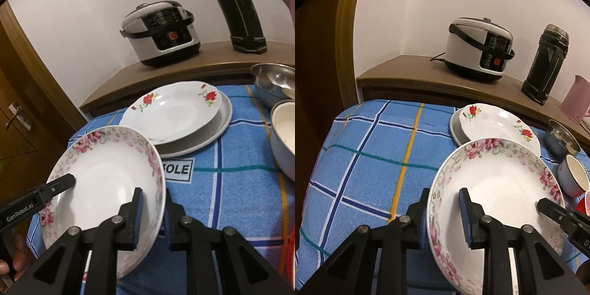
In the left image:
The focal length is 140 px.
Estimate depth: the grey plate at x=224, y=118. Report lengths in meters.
0.187m.
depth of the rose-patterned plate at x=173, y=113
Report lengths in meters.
0.244m.
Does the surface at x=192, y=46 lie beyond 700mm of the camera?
No.
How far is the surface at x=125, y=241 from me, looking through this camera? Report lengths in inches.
2.5in.
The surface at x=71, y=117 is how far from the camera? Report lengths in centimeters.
44.7cm.
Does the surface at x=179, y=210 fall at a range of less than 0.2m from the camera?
Yes.
